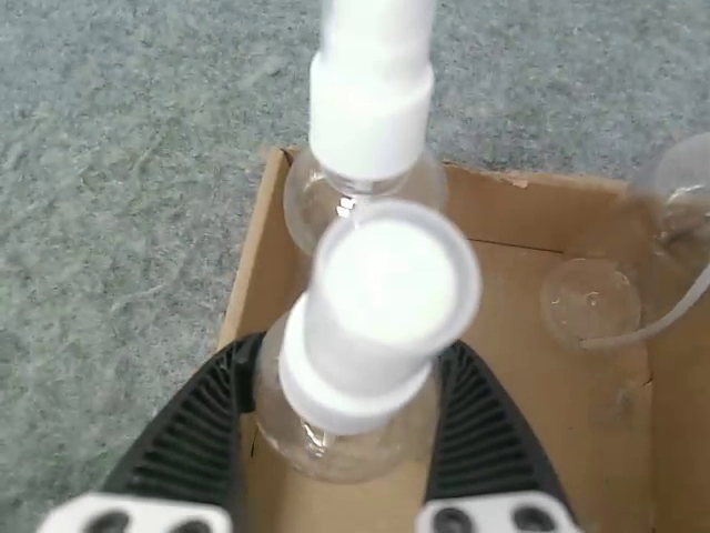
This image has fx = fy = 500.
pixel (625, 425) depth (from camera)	18.7 cm.
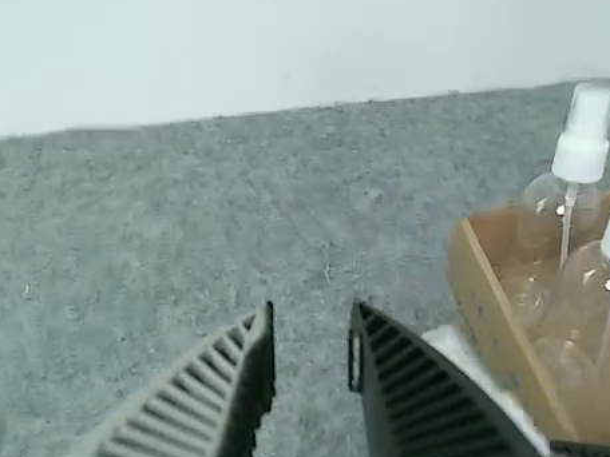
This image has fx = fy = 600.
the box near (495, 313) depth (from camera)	27.8 cm.
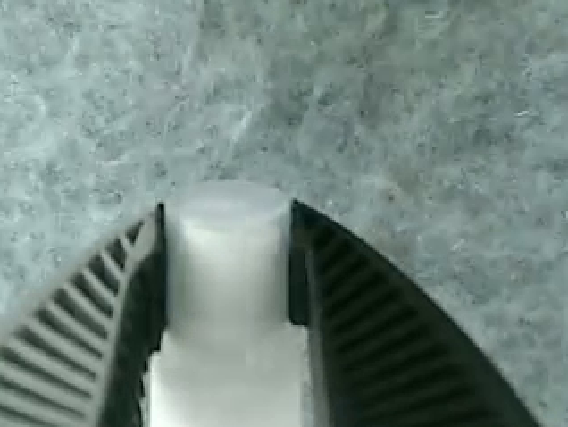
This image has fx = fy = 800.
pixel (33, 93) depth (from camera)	19.6 cm.
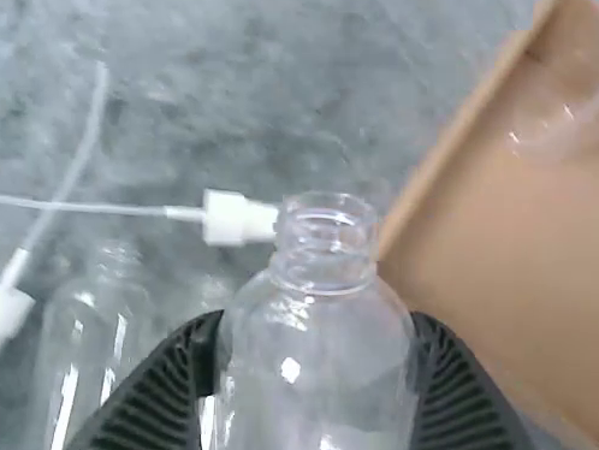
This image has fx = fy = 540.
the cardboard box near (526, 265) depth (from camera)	26.9 cm.
